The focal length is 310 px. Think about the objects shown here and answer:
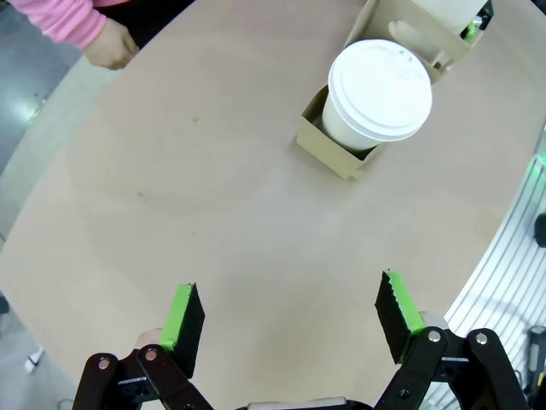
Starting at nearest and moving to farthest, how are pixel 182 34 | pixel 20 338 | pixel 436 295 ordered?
pixel 436 295 → pixel 182 34 → pixel 20 338

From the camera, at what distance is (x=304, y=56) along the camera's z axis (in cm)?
41.7

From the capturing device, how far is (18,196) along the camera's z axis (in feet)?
4.317

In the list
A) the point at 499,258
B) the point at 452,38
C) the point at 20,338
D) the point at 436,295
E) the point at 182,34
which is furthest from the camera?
the point at 20,338

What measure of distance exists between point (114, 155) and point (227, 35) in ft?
0.814

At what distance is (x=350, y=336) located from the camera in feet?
1.246

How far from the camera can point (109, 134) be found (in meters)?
0.410

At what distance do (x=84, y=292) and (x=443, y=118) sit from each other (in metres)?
0.597

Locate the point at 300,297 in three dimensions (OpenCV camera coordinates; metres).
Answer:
(0.036, 0.113, 0.386)

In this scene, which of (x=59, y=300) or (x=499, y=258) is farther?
(x=499, y=258)

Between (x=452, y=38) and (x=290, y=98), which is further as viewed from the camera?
(x=290, y=98)

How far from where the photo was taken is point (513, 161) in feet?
1.313

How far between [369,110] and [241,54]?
0.276 m

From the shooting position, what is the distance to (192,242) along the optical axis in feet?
1.292

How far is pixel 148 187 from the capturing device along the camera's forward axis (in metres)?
0.402

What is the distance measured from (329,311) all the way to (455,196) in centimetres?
24.4

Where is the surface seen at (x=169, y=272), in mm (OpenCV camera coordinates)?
(-137, 84, 390)

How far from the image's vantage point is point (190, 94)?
413 mm

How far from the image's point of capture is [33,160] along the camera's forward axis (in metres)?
1.330

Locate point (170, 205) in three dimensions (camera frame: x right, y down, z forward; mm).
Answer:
(-137, -5, 399)

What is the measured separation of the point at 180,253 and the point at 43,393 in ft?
5.856

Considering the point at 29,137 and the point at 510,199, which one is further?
the point at 29,137

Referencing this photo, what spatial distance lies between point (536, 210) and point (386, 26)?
0.605m
